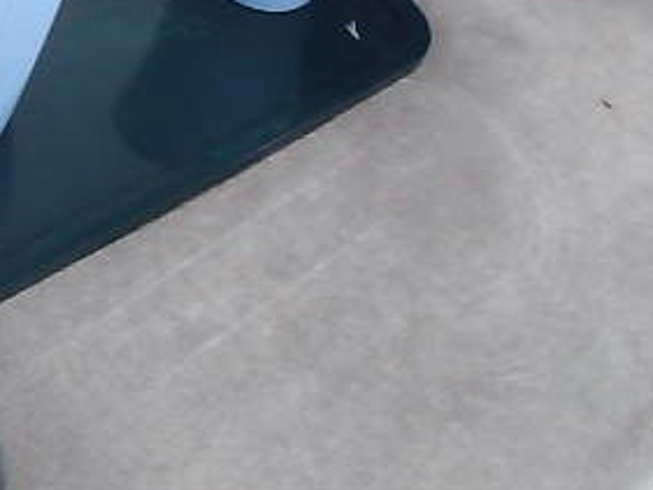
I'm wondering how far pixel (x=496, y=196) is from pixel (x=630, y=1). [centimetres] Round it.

About 18 centimetres.

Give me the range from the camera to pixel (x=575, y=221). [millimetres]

About 457 millimetres.

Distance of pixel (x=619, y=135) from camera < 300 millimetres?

No.

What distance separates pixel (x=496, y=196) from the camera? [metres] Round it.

About 0.45 metres.

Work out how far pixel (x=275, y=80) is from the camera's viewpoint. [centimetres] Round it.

About 43 centimetres.

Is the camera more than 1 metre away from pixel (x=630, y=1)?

No.

